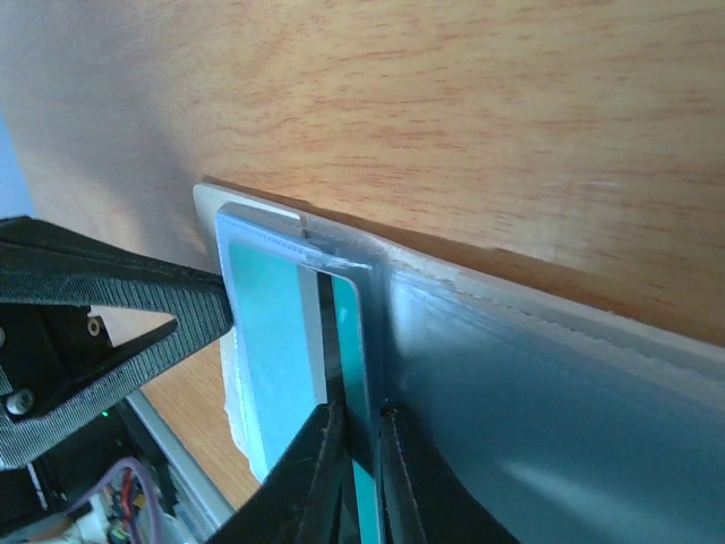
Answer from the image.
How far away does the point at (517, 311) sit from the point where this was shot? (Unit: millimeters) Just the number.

65

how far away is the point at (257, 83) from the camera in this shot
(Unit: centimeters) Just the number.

10.1

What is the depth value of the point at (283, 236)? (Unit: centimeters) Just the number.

10.0

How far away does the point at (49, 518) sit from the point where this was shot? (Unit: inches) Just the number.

13.7

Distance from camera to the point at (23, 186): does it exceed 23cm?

Yes

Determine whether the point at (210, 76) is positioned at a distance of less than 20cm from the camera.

Yes

